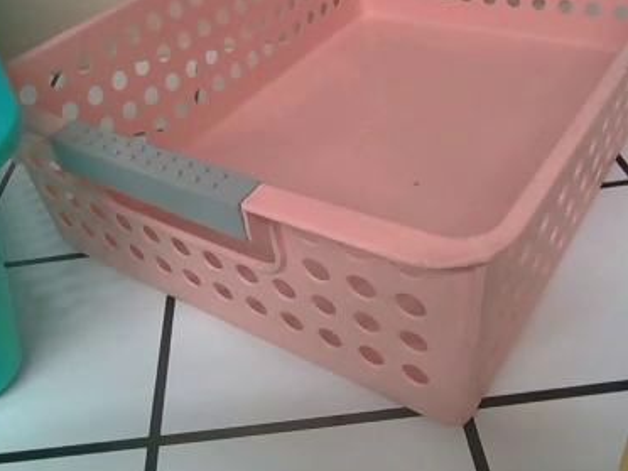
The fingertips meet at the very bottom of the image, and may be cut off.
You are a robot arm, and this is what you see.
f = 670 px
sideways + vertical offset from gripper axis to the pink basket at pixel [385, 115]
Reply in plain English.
Aligning the claw with the pink basket at pixel [385, 115] in the gripper's frame takes 53 millimetres to the right and 34 millimetres down.

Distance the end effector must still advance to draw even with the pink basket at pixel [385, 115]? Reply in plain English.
Along the tool axis, the pink basket at pixel [385, 115] sits beyond the tool tip by 266 millimetres.

